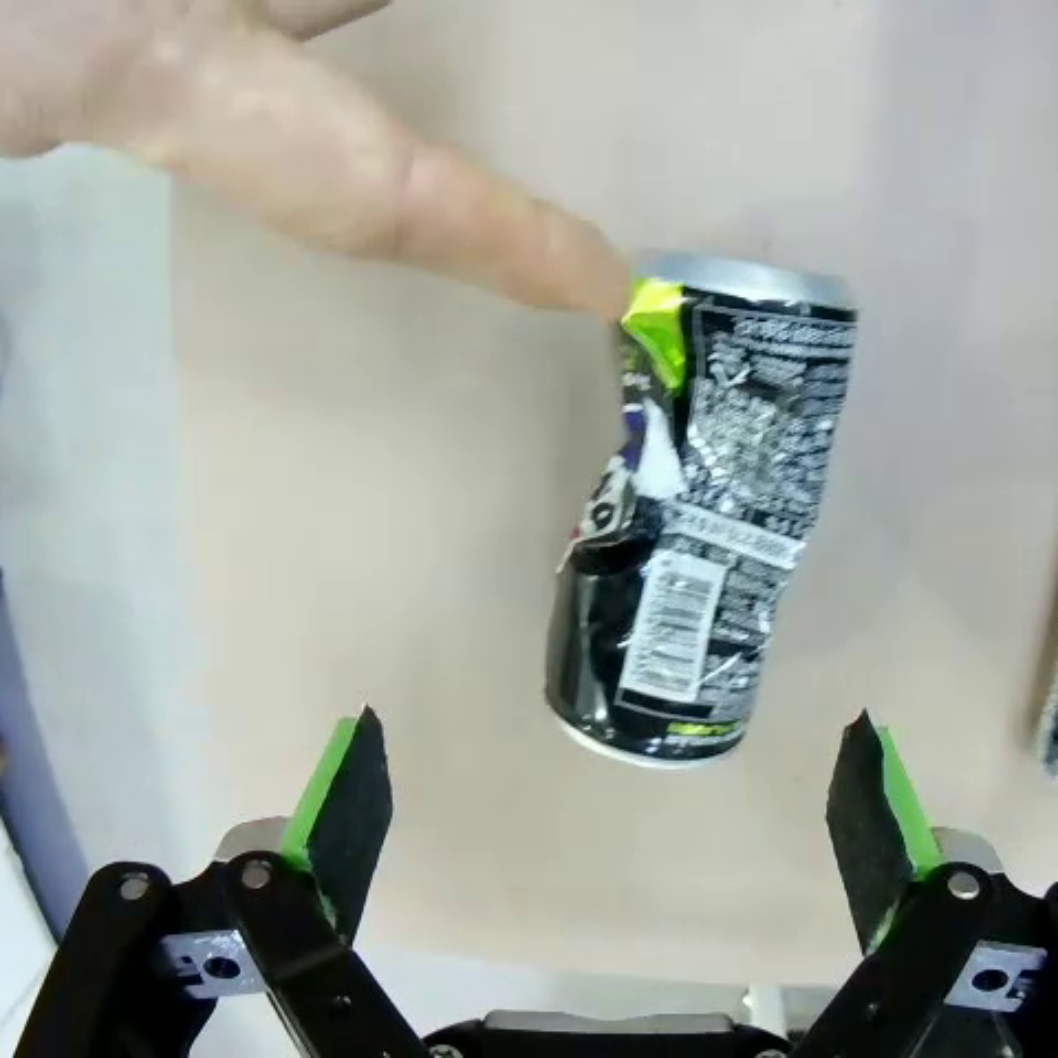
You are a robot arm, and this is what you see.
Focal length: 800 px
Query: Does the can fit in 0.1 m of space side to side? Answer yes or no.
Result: yes
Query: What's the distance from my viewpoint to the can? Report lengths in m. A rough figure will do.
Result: 0.16 m
